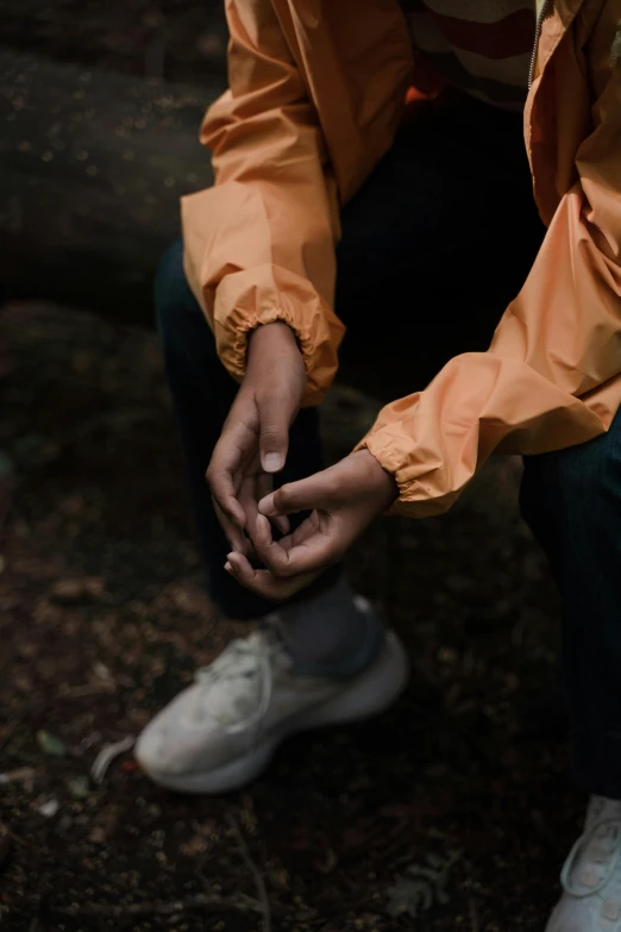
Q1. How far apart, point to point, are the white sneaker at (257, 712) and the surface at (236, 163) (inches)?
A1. About 18.4 inches, straight-line.

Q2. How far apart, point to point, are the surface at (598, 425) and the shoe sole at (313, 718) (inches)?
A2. About 17.4 inches, straight-line.

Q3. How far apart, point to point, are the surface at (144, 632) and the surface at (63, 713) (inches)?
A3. About 4.8 inches, straight-line.

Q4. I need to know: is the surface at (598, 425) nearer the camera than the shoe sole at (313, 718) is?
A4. Yes.

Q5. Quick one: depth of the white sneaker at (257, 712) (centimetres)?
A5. Its depth is about 128.7 centimetres.

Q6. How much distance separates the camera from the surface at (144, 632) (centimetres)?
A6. Maybe 145.0 centimetres.

